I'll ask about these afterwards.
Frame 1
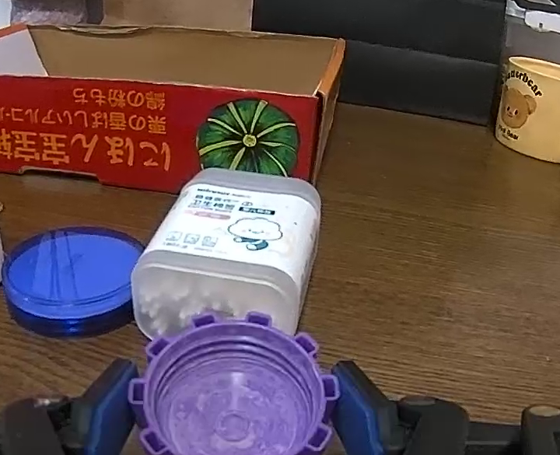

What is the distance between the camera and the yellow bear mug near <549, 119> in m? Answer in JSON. {"answer_m": 0.462}
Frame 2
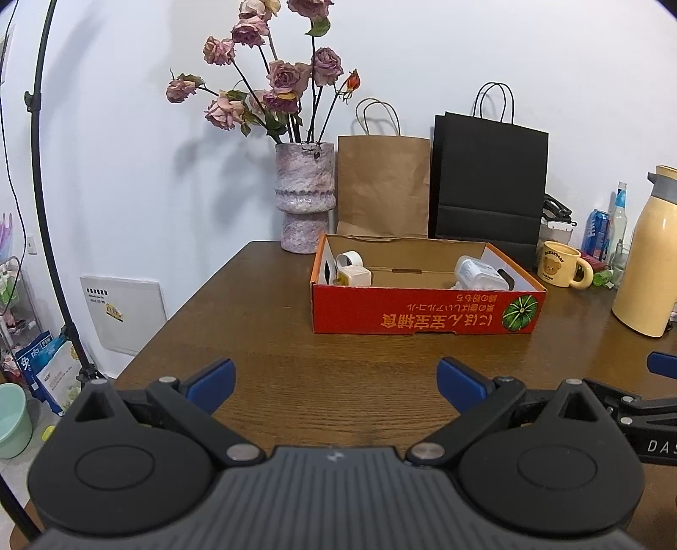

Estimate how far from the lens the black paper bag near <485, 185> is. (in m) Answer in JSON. {"answer_m": 0.591}
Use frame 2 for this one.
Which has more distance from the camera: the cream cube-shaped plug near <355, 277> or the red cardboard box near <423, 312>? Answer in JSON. {"answer": "cream cube-shaped plug"}
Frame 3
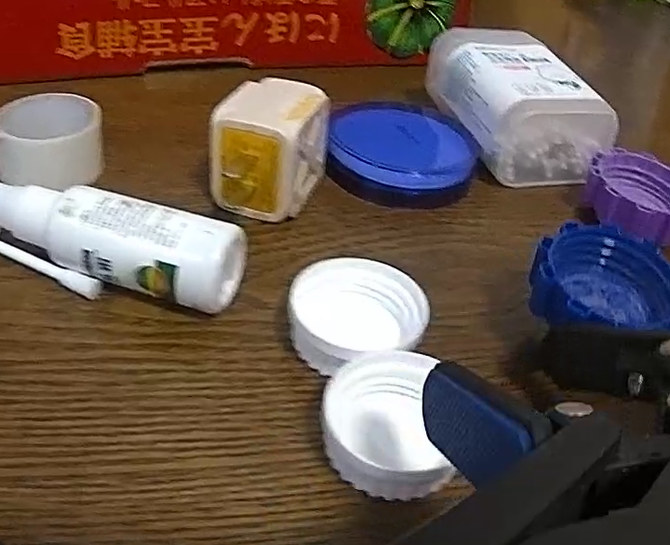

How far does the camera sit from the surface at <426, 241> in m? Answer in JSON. {"answer_m": 0.263}
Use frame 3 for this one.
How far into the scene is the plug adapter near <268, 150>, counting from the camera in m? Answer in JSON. {"answer_m": 0.240}
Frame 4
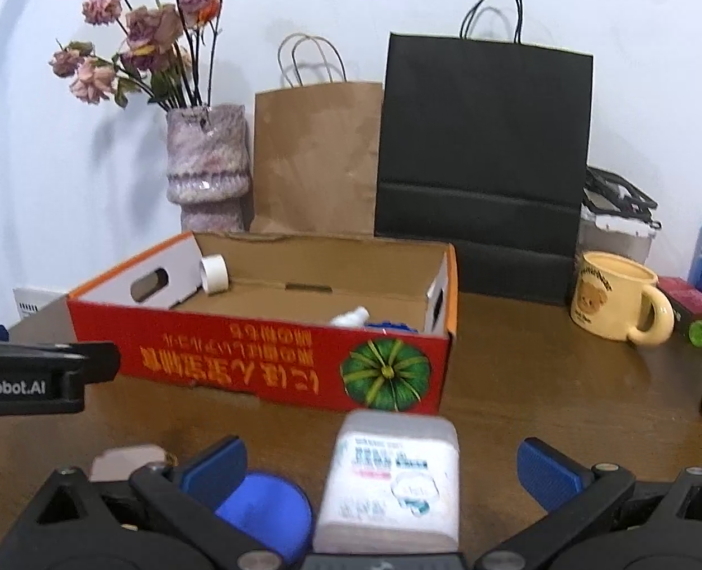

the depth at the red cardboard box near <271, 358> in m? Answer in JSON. {"answer_m": 0.279}
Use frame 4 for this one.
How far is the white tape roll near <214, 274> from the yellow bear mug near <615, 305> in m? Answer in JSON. {"answer_m": 0.455}
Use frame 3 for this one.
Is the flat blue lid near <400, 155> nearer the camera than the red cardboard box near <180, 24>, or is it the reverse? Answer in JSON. {"answer": "flat blue lid"}
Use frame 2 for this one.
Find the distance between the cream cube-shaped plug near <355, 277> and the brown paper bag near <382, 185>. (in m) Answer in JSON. {"answer_m": 0.265}
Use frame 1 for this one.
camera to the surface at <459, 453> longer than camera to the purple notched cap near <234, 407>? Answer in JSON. {"answer": false}
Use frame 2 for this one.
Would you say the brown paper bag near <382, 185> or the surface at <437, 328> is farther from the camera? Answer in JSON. {"answer": "brown paper bag near <382, 185>"}
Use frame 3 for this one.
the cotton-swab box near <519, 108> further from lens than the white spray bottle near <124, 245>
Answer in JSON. {"answer": true}
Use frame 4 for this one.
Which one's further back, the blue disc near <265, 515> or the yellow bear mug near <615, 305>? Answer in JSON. {"answer": "yellow bear mug"}
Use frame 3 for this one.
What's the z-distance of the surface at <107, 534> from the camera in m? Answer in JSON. {"answer_m": 0.153}
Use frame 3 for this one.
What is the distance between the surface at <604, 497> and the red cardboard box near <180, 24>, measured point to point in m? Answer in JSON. {"answer_m": 0.322}
